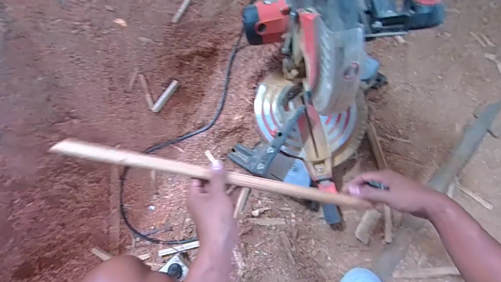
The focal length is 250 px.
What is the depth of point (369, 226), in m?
0.67
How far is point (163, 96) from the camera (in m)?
0.73
